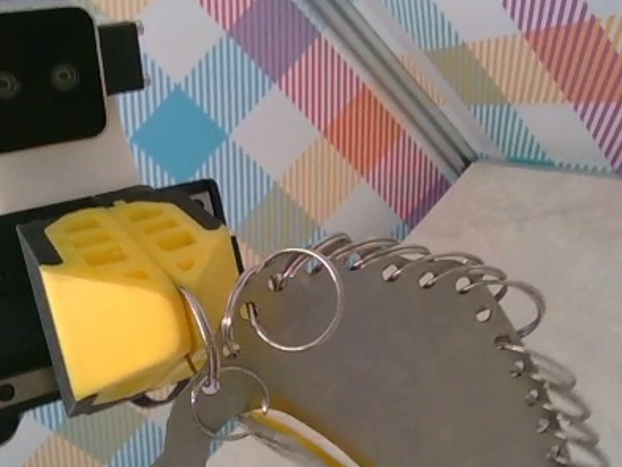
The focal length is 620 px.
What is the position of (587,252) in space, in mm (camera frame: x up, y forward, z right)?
(-18, 585, 249)

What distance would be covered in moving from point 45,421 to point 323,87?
56.1 cm

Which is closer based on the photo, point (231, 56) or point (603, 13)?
point (603, 13)

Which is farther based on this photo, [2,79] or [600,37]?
[600,37]

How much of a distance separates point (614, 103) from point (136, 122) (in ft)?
1.652

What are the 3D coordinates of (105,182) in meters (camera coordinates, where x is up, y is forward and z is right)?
(0.017, 0.203, -0.069)

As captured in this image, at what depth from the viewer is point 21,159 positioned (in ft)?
0.615

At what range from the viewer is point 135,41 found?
0.202 metres

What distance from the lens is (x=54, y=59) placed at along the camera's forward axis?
184 millimetres

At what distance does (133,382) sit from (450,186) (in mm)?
814

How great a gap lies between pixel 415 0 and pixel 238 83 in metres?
0.230

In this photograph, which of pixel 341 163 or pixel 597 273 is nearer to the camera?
pixel 597 273

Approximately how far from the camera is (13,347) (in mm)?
188

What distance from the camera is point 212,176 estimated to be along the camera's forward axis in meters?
0.785

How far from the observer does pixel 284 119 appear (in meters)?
0.806

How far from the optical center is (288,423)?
0.150 metres

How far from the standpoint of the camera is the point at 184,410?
0.458ft

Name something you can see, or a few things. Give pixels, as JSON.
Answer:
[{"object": "keyring", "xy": [526, 333]}]
